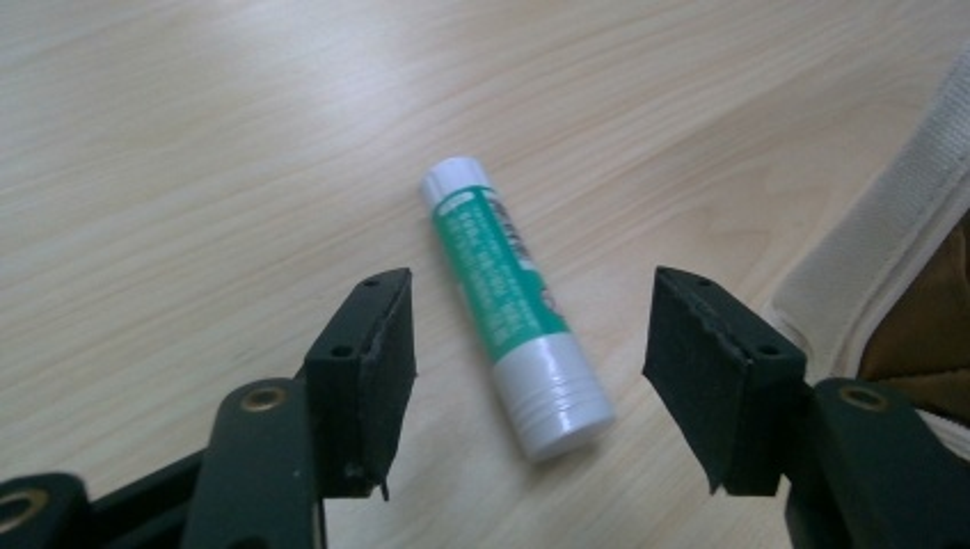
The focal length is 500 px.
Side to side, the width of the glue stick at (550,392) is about 1 inch.
